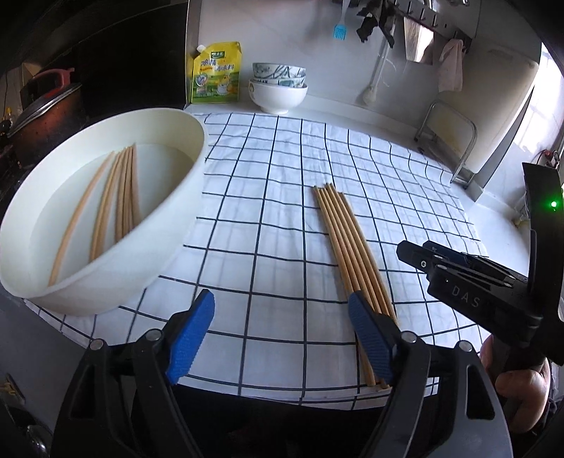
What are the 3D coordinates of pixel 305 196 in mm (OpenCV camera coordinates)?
(30, -51, 274)

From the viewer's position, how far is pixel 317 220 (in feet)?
0.823

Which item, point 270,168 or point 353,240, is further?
point 270,168

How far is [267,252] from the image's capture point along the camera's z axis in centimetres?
21.2

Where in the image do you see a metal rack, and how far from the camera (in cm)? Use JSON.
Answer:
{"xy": [447, 141], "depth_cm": 40.9}

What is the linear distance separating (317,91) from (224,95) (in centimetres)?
25.0

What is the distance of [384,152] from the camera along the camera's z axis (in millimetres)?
390

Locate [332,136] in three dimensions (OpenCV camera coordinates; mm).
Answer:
(101, -198, 390)

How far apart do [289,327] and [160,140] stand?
30.4 centimetres

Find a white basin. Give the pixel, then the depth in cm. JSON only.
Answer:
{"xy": [141, 261], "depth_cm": 12.7}

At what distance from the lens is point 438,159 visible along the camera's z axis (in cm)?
44.2

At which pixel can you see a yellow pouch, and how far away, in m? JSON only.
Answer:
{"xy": [215, 74], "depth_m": 0.427}

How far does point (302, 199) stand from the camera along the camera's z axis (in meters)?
0.271

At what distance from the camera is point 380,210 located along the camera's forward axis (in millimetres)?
283

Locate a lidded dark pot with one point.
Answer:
[46, 120]

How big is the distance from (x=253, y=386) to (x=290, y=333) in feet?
0.178

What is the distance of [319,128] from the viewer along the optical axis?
1.280 ft

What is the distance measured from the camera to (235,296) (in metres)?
0.178

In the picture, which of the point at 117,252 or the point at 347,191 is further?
the point at 347,191

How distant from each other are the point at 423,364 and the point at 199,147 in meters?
0.256

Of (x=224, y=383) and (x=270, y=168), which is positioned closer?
(x=224, y=383)
